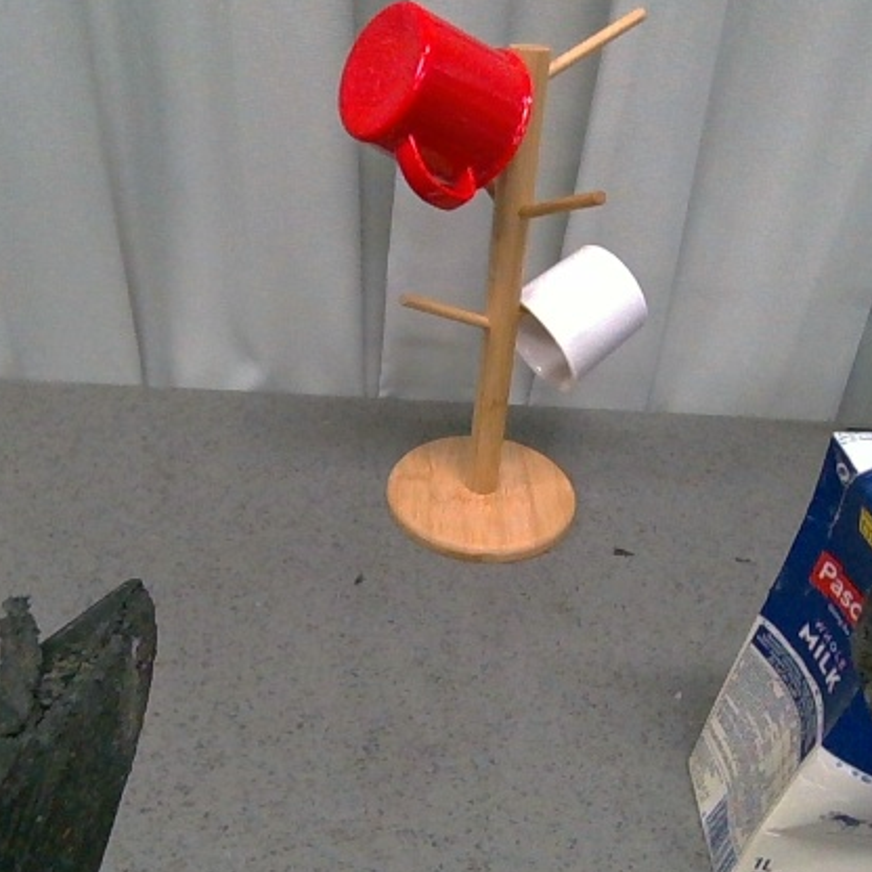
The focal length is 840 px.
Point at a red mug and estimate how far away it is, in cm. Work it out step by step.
Location: (426, 89)
Endpoints: (345, 63), (515, 150)
Span in pixels = √((515 − 345)² + (150 − 63)²) = 191 px
Real span ≈ 9.2 cm
Depth = focal length × real span / span in pixels = 840 × 9.2 / 191 = 40.5 cm
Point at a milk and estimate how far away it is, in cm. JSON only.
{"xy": [816, 652], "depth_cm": 31.6}
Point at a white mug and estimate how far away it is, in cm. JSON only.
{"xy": [583, 313], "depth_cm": 49.5}
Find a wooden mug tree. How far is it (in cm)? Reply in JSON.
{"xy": [491, 363], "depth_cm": 51.0}
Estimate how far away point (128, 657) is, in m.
0.089
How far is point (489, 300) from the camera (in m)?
0.487
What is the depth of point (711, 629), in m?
0.493
